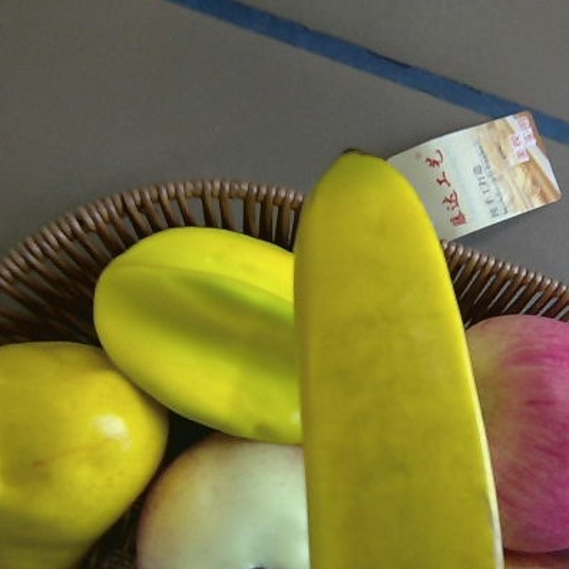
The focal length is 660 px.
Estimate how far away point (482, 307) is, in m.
0.264
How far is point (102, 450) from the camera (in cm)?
19.9
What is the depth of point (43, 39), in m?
0.276
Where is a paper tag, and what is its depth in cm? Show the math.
Location: (482, 175)
Edge pixels: (458, 131), (492, 224)
Apparent span = √((492 - 458)² + (224 - 131)²) = 99 px
Physical span ≈ 4.3 cm
Depth = focal length × physical span / apparent span = 660 × 4.3 / 99 = 28.7 cm
